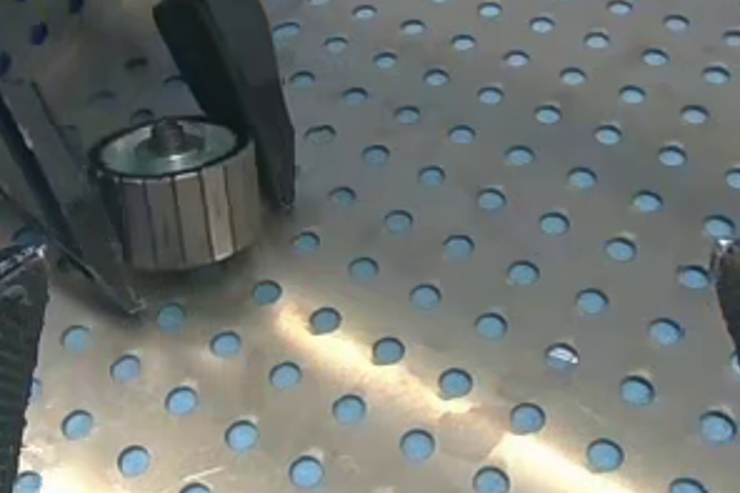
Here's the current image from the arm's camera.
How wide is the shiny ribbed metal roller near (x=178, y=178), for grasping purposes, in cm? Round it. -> Roughly 3 cm.
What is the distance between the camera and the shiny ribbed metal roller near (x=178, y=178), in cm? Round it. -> It's roughly 22 cm from the lens.
